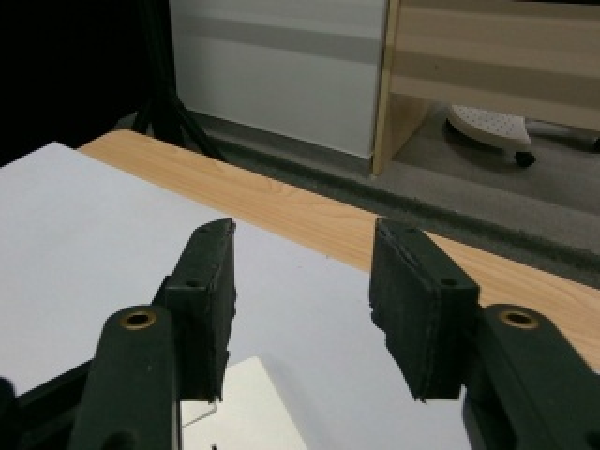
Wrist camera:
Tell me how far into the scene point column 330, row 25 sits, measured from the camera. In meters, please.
~1.289 m
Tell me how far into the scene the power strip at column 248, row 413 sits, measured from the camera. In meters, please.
~0.213 m
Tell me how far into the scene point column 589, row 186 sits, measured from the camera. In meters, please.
~1.503 m
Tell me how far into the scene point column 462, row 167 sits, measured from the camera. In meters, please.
~1.603 m
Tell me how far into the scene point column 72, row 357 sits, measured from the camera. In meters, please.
~0.264 m
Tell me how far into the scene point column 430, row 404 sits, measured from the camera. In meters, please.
~0.245 m
